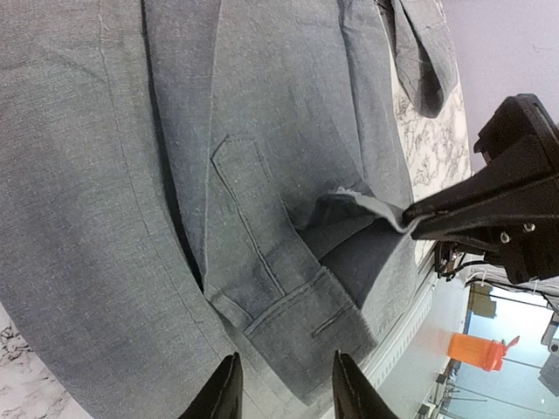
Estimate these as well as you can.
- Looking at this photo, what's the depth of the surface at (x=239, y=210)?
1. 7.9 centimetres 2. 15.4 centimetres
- 2. 15.4 centimetres
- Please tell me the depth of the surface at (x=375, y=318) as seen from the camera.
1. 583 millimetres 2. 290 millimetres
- 2. 290 millimetres
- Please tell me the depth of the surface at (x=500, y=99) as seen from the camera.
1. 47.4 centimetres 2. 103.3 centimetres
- 1. 47.4 centimetres
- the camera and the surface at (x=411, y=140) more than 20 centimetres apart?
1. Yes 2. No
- 1. Yes
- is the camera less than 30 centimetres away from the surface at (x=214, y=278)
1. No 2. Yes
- 2. Yes
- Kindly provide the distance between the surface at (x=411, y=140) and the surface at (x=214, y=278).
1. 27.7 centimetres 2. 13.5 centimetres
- 1. 27.7 centimetres
